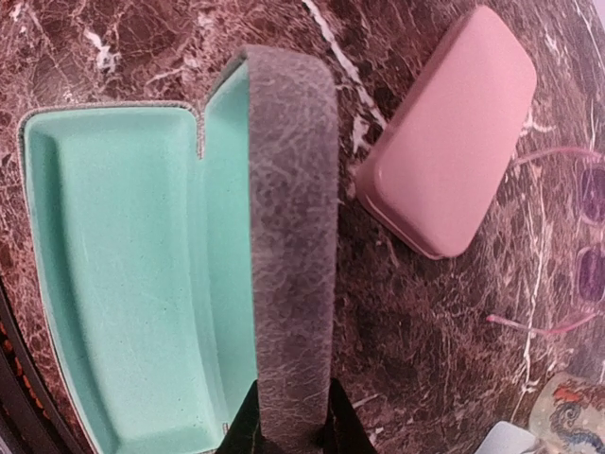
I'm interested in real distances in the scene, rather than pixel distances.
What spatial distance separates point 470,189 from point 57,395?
0.245 metres

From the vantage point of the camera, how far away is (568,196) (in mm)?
223

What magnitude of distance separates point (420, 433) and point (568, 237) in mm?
218

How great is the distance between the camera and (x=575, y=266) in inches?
9.19

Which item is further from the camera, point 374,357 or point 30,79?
point 374,357

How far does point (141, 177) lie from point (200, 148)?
0.030 m

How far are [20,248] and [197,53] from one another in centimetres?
13.0

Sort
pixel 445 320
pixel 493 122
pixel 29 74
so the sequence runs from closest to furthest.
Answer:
pixel 29 74 → pixel 493 122 → pixel 445 320

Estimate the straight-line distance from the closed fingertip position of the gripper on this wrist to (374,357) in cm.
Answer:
9.5

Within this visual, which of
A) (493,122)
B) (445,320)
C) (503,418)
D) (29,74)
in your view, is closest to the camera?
(29,74)

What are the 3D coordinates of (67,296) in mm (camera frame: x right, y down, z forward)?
(-106, 32, 125)

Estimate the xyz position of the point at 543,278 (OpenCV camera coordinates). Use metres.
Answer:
(0.211, 0.043, 0.216)

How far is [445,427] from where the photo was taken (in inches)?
7.75

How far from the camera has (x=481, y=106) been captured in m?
0.149

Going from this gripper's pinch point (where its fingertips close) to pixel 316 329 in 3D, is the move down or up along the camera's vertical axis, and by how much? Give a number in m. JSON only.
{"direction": "up", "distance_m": 0.033}

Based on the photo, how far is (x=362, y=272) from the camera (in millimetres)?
168

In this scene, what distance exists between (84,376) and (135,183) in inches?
3.99

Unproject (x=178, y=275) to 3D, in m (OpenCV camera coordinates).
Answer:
(-0.052, 0.022, 0.139)

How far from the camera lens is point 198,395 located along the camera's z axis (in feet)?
0.478

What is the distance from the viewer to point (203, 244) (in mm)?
137

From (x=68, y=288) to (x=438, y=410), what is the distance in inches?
9.58

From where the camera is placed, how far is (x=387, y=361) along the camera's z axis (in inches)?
6.93

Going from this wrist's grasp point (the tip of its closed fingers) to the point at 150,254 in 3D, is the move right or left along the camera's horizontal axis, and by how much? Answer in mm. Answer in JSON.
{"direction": "left", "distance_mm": 64}

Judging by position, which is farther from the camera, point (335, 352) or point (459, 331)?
point (459, 331)

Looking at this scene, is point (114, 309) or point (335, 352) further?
point (335, 352)

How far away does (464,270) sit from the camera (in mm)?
188

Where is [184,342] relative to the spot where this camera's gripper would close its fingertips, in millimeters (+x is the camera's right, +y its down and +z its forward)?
(-52, 3, 49)
